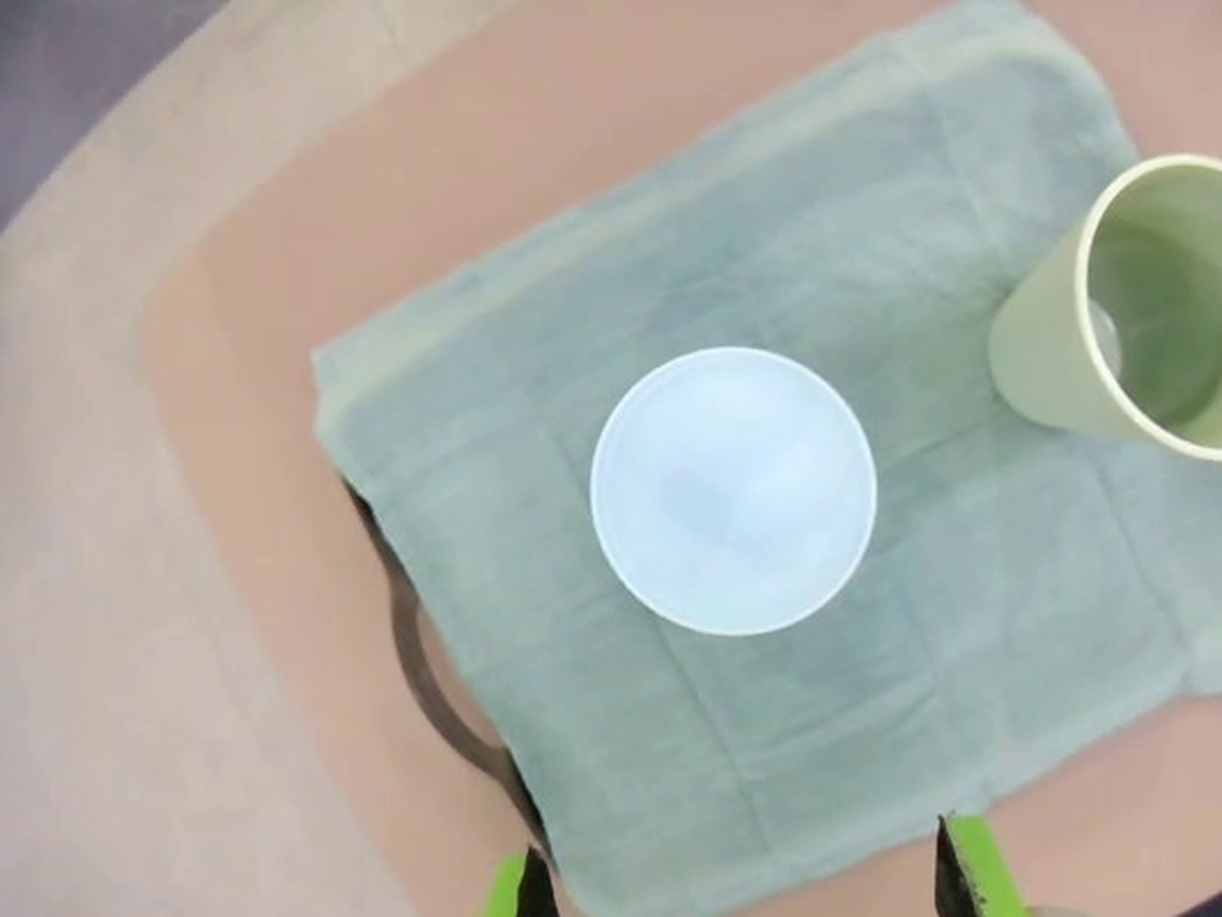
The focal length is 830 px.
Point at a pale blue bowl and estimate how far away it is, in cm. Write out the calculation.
Pixel: (731, 469)
Edges: (632, 390), (835, 593)
Size in pixels = sqrt((835 - 632)^2 + (593 - 390)^2) = 287 px
Actual size ≈ 12.0 cm
Depth = focal length * actual size / size in pixels = 830 * 12.0 / 287 = 34.7 cm
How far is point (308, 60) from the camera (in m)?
1.15
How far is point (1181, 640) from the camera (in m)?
0.38
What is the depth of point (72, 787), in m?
1.39
